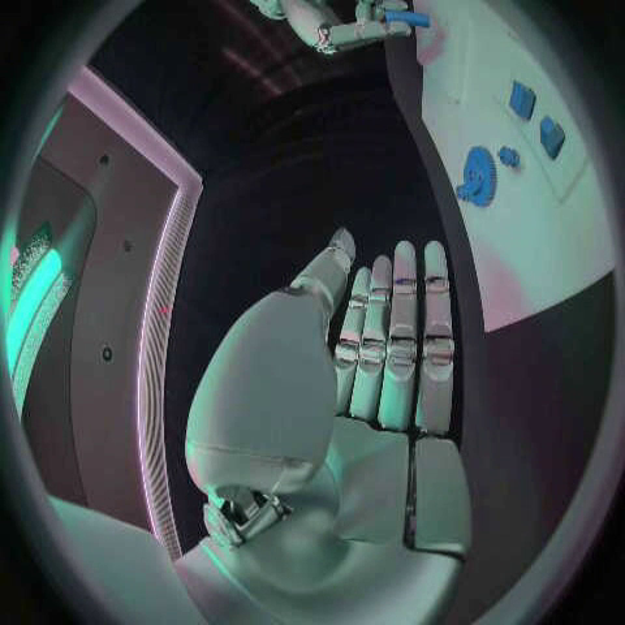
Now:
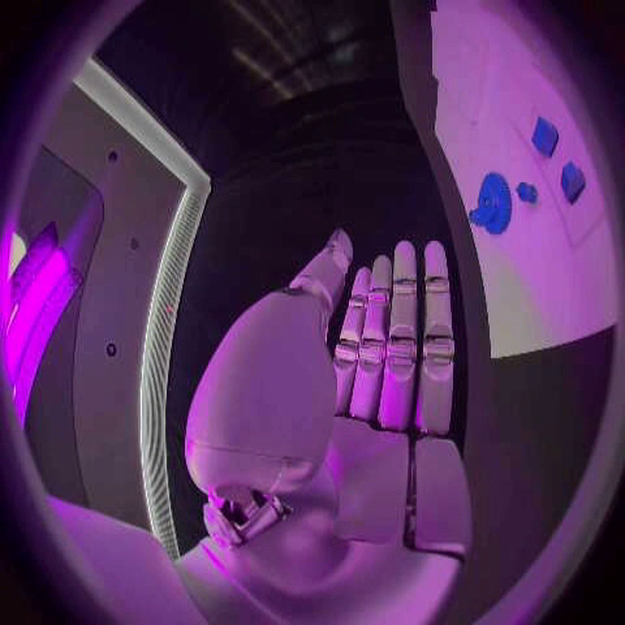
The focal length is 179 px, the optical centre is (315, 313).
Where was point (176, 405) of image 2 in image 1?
[174, 406]
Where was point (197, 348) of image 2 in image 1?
[193, 347]
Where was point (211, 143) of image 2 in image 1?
[202, 143]
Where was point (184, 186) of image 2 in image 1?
[175, 187]
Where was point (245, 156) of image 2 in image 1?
[236, 154]
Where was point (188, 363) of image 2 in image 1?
[184, 364]
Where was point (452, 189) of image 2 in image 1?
[439, 171]
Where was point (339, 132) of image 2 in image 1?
[329, 126]
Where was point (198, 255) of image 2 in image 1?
[192, 255]
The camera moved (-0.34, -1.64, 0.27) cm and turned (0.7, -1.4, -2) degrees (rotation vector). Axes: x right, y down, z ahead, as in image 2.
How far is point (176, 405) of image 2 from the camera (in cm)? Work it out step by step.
In image 1: (174, 406)
Lens distortion: too large to triangulate
Depth ≈ 88.6 cm
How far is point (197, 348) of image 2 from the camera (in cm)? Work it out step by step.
In image 1: (193, 347)
Lens distortion: too large to triangulate
Depth ≈ 87.6 cm
